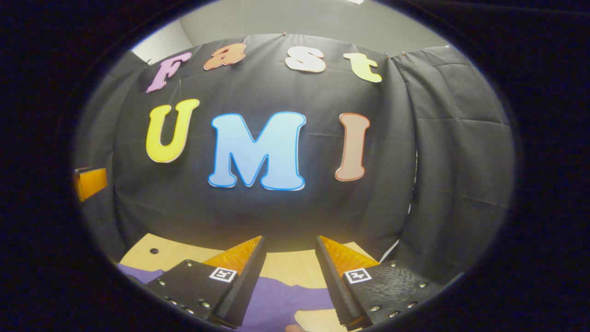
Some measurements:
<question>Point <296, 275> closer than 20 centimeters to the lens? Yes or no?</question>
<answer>No</answer>
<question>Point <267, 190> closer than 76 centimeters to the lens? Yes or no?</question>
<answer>Yes</answer>
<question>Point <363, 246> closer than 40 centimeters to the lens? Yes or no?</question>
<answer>No</answer>
